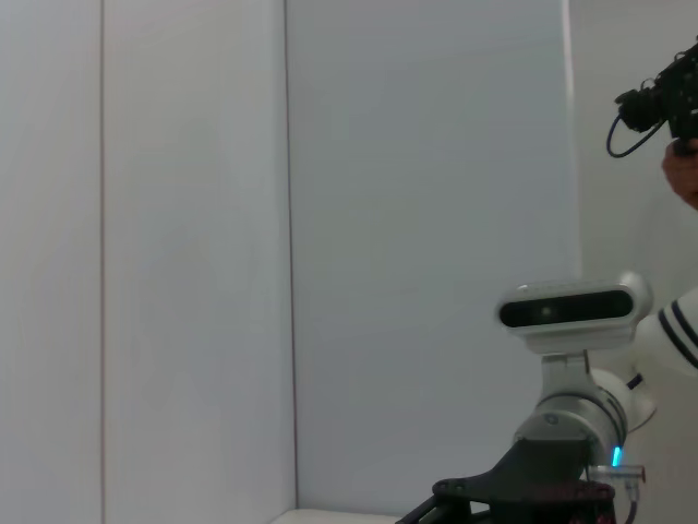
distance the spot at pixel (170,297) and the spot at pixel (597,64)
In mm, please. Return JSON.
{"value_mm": 1472}

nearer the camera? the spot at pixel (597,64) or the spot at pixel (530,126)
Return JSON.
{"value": "spot at pixel (530,126)"}

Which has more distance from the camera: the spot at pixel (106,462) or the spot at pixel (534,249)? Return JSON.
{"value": "spot at pixel (534,249)"}

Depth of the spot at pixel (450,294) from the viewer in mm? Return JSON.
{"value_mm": 878}

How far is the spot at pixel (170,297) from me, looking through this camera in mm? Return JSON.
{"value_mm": 692}

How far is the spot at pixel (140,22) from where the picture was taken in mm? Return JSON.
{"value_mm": 664}

